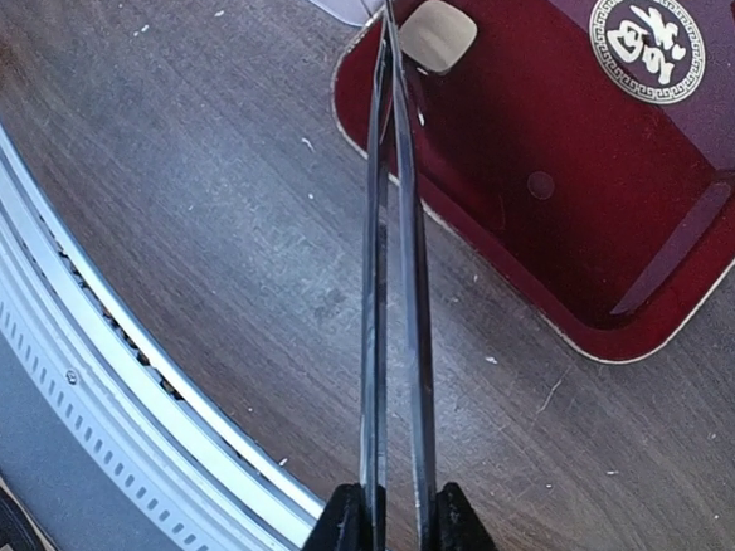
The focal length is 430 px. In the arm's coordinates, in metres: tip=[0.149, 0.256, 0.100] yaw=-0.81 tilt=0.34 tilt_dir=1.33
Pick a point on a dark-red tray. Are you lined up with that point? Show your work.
Dark-red tray: pixel (613, 203)
Where the gripper would land: (437, 372)
Offset right in the image ~ 0.073 m
Offset up in the image ~ 0.072 m
Image right, in the arm's axes = (cos(yaw), sin(yaw)) = (cos(-0.81), sin(-0.81)) = (0.689, -0.724)
Image up, in the arm's axes = (-sin(yaw), cos(yaw)) = (0.724, 0.689)
Move = offset right * image right + offset up * image up = 0.073 * (0.689, -0.724) + 0.072 * (0.724, 0.689) = (0.102, -0.003) m
Target = tip + move = (0.149, 0.256) + (0.102, -0.003) = (0.251, 0.253) m
Distance to move = sqrt(0.102**2 + (-0.003)**2) = 0.102 m
Lined up (within 0.02 m)? 0.102 >= 0.02, so no
